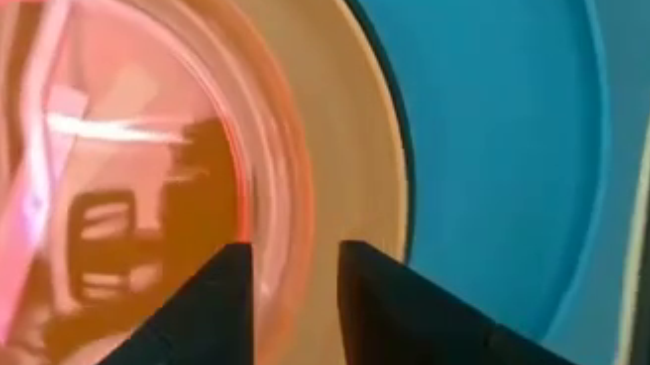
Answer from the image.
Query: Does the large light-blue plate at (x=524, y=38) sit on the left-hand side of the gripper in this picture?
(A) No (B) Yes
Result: (A)
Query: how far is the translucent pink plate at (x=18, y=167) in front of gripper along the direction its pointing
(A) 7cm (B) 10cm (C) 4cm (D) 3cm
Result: (A)
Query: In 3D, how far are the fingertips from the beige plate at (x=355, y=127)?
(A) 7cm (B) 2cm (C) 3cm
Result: (A)
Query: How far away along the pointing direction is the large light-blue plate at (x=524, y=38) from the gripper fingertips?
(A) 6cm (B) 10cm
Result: (B)
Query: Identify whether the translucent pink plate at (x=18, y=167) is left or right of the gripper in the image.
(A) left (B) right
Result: (A)
